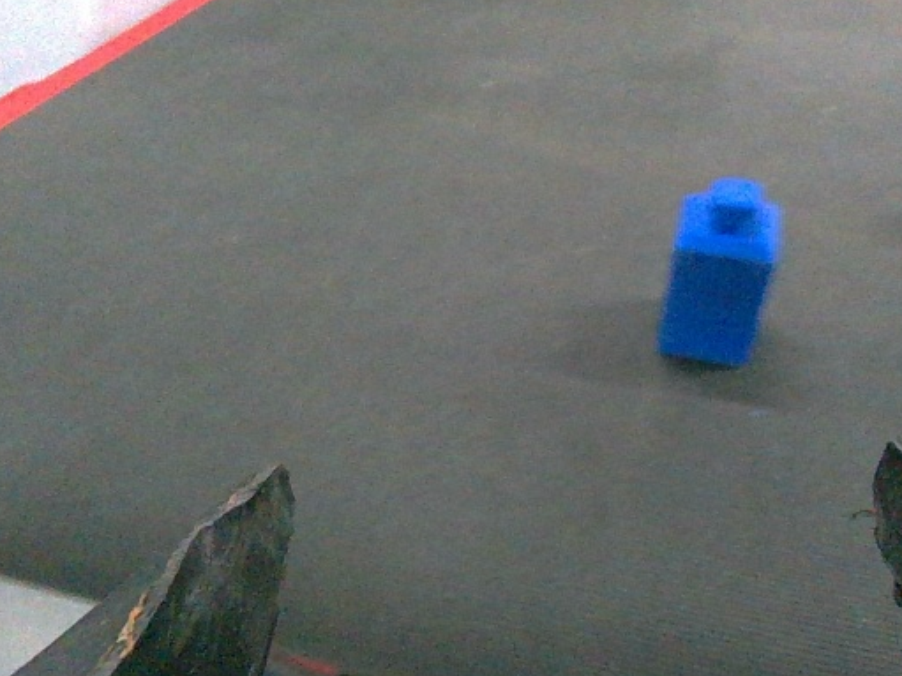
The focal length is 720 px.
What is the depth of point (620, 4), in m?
0.780
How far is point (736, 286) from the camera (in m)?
0.333
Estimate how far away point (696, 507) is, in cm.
31.1
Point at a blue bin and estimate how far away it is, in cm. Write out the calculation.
Position in the image: (729, 235)
Opposite edges: (671, 261), (770, 279)
Span in pixels = √((770 − 671)² + (279 − 261)²) = 101 px
Real span ≈ 4.5 cm
Distance = focal length × real span / span in pixels = 720 × 4.5 / 101 = 32.1 cm
